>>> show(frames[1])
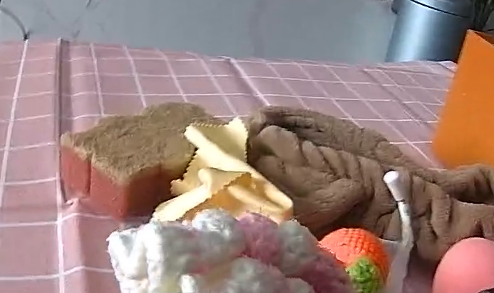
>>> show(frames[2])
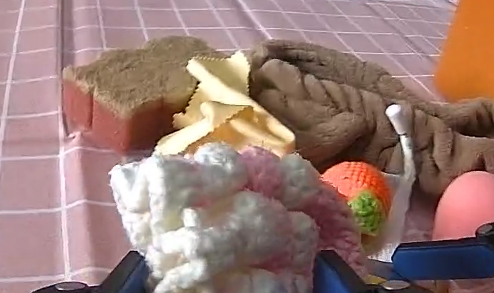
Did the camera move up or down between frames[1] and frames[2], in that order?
down

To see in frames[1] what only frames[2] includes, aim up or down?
down

